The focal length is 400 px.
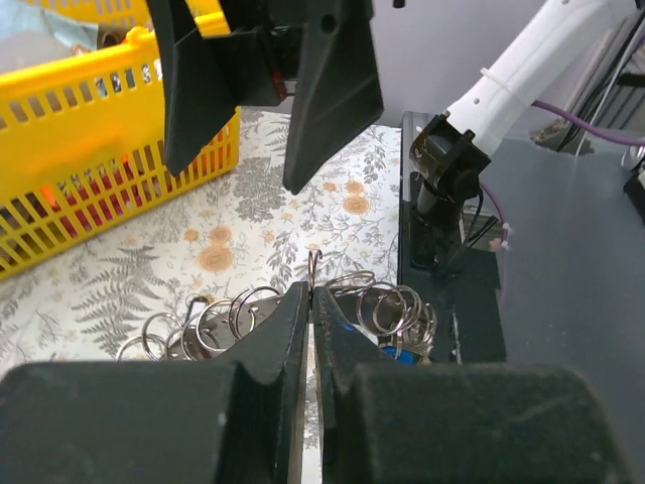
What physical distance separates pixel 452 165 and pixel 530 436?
0.47 m

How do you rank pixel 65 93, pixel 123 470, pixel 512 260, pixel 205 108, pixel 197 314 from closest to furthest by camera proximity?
pixel 123 470 < pixel 205 108 < pixel 65 93 < pixel 197 314 < pixel 512 260

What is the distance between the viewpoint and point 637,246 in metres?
0.56

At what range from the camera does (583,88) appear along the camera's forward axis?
2.163 ft

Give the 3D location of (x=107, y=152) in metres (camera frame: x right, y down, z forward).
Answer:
(-0.240, -0.108, 0.455)

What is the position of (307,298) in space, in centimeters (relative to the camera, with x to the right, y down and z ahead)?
(-0.2, 1.8, 13.6)

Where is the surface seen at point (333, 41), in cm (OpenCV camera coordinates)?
(0.9, -9.6, 18.6)

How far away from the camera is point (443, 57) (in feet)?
2.26

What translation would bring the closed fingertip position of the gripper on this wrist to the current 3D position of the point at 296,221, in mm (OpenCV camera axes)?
(-24, -53, 416)

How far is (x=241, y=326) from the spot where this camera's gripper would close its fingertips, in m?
0.32

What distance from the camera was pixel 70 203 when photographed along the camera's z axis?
0.47 meters

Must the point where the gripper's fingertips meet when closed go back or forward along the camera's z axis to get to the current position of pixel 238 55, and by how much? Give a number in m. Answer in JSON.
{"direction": "forward", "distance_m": 0.105}

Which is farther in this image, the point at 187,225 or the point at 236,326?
the point at 187,225

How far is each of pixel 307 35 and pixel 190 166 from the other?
0.41 meters

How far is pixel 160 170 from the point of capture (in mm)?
526

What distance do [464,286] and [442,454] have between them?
504mm

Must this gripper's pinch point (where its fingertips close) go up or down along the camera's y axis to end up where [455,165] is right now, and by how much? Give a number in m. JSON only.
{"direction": "up", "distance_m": 0.111}

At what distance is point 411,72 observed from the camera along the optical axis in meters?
0.71

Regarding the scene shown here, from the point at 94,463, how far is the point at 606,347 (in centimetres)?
55.9

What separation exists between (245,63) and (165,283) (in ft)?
1.02

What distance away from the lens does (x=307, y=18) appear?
7.40 inches

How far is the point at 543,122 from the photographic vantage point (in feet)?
2.39

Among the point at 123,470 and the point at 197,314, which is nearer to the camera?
the point at 123,470

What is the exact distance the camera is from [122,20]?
0.64 meters

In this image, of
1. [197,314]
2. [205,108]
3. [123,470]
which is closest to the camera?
[123,470]

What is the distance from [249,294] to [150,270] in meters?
0.13

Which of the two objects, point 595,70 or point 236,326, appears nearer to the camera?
point 236,326
